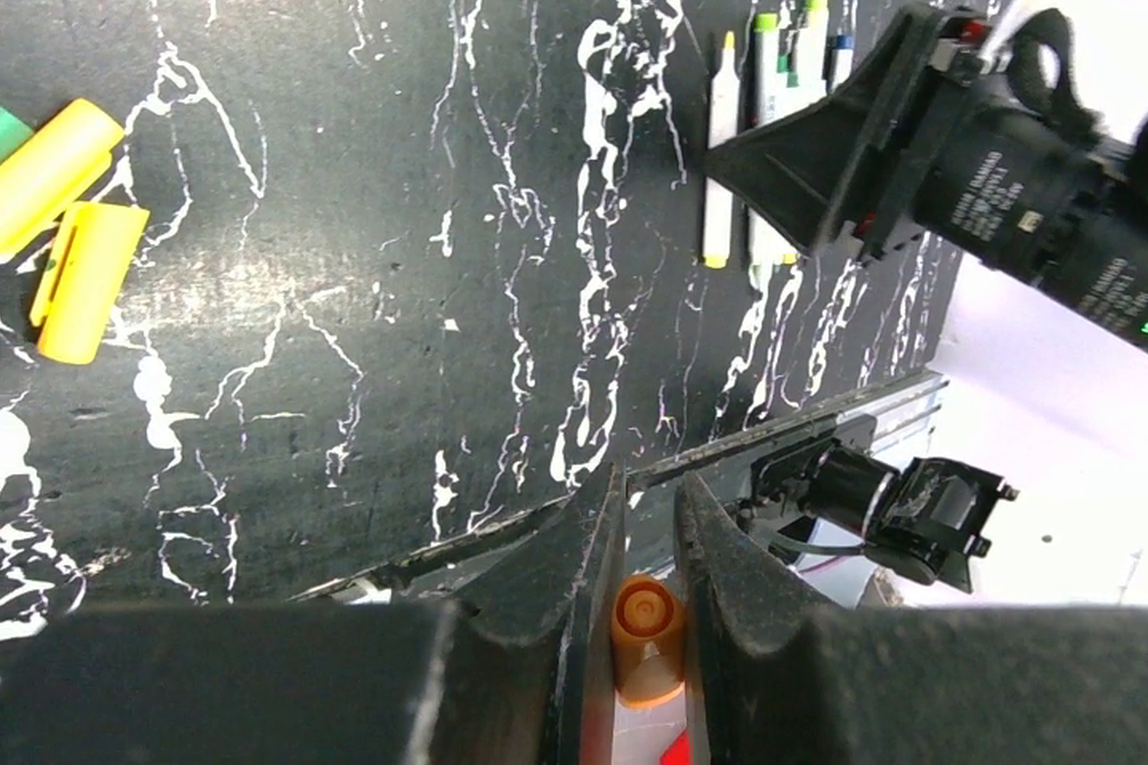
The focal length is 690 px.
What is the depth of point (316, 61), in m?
0.198
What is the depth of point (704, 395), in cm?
41.4
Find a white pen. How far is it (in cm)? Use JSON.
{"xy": [724, 109], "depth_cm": 33.4}
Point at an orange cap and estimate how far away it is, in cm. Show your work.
Pixel: (649, 612)
Opposite edges: (648, 577), (648, 708)
Apparent size = 708 - 577 = 131 px
Actual size ≈ 2.1 cm
Distance = focal length × actual size / apparent size = 690 × 2.1 / 131 = 11.1 cm
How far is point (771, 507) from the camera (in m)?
0.519
